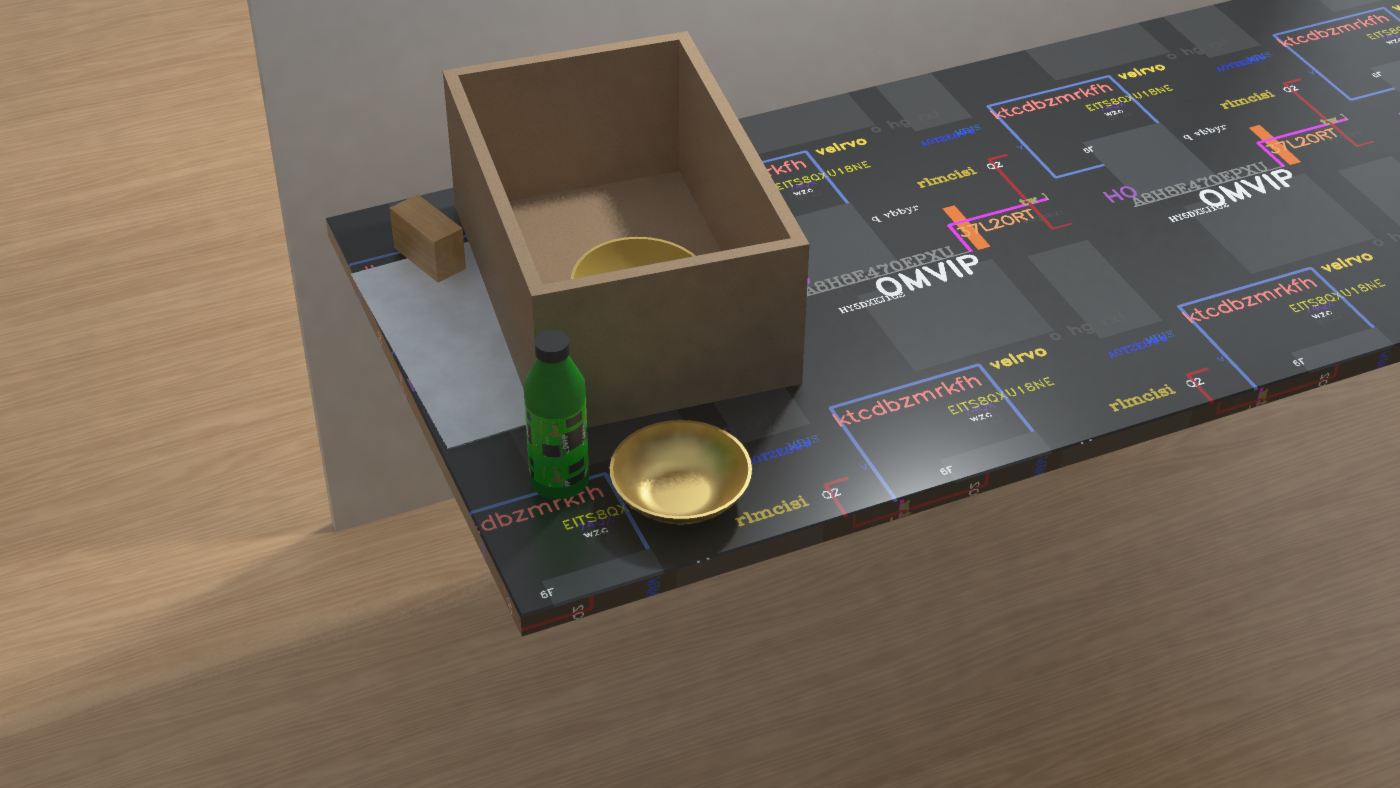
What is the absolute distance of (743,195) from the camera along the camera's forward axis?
1.991 m

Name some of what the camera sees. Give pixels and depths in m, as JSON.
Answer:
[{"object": "bowl", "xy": [680, 471], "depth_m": 1.871}, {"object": "bottle", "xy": [556, 419], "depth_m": 1.783}]

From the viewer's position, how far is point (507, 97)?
209.6 cm

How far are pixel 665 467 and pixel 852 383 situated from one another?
0.713 feet

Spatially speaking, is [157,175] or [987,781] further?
[157,175]

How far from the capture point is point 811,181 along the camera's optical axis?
2.217 m

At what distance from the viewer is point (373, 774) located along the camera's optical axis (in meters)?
2.431

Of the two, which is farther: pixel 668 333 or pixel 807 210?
pixel 807 210

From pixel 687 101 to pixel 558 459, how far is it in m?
0.495

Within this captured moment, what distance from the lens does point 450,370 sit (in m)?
1.977

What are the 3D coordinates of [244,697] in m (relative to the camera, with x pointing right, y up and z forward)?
(-0.563, -0.375, 2.518)

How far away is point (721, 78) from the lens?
251.4 centimetres

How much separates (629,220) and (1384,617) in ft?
3.830

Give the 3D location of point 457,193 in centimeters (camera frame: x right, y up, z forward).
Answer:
(-25.5, 21.1, 214.1)

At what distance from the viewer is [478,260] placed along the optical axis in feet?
6.844

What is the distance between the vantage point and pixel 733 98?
2.541 meters

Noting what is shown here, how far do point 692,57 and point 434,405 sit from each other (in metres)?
0.457

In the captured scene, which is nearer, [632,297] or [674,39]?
[632,297]
